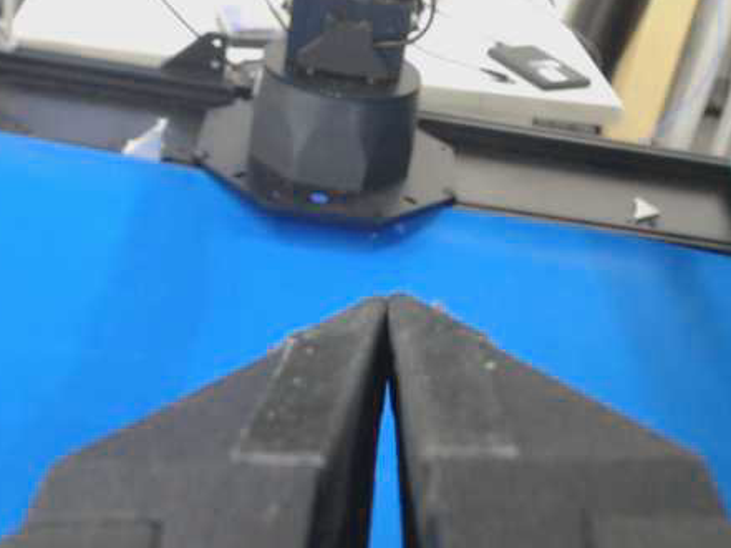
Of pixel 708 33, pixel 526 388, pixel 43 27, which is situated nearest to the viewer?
pixel 526 388

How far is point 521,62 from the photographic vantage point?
1.205 meters

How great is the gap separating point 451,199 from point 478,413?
2.418ft

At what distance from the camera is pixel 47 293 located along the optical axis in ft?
2.145

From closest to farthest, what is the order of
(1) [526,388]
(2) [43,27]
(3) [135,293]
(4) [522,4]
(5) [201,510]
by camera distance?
1. (5) [201,510]
2. (1) [526,388]
3. (3) [135,293]
4. (2) [43,27]
5. (4) [522,4]

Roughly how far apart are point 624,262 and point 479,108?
357 mm

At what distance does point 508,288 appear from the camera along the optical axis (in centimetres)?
75.1

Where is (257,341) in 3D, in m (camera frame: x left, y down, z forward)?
(0.065, 0.041, 0.648)

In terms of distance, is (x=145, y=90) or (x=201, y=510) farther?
(x=145, y=90)

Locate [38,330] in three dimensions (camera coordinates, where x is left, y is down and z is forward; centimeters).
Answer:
(18.7, 3.2, 62.1)

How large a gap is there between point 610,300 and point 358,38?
254 millimetres

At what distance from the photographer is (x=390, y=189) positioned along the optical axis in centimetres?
80.3

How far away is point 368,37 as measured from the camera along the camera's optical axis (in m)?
0.713

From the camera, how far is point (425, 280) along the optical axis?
74.2 cm

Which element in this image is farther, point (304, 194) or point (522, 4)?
point (522, 4)

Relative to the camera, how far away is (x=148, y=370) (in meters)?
0.606

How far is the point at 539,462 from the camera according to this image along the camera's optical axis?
84 millimetres

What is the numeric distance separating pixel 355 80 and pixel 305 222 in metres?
0.110

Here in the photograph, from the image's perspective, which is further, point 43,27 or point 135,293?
point 43,27

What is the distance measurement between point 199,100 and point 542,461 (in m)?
0.885

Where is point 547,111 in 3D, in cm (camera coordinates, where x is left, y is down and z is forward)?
(-19.2, -17.2, 113.5)

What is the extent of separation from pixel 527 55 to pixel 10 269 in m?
0.729

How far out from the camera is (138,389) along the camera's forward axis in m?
0.590
